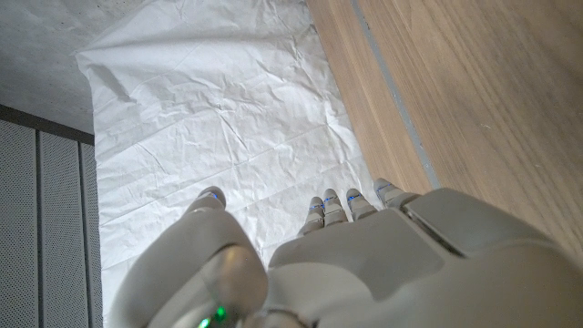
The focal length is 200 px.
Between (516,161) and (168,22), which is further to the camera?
(168,22)

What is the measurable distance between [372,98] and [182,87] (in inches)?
24.49

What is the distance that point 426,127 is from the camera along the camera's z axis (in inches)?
9.38

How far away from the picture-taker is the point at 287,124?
595 mm

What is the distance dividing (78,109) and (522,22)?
1.809 meters

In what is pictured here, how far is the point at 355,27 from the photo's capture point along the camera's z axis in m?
0.345

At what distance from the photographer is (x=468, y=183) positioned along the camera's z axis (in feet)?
0.661

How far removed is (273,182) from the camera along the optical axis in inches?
22.38

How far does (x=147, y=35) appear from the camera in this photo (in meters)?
0.761

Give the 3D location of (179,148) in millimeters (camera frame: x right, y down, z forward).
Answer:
(-355, -73, 638)

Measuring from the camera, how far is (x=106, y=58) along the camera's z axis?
0.770m

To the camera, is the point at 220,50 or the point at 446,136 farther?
the point at 220,50

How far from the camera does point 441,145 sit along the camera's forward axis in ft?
0.732

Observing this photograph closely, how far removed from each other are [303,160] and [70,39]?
44.97 inches

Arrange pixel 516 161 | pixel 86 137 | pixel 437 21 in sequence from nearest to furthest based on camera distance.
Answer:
pixel 516 161
pixel 437 21
pixel 86 137

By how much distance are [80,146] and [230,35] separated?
1405 mm

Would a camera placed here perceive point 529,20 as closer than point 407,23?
Yes

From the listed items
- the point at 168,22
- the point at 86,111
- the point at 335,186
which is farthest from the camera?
the point at 86,111

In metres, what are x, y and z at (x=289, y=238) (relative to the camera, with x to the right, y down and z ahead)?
(-0.009, 0.155, 0.533)

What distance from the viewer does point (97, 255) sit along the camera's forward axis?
4.133ft

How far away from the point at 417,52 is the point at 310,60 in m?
0.447

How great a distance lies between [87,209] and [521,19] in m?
1.873

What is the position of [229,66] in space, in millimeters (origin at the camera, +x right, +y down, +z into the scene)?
(-208, -323, 662)
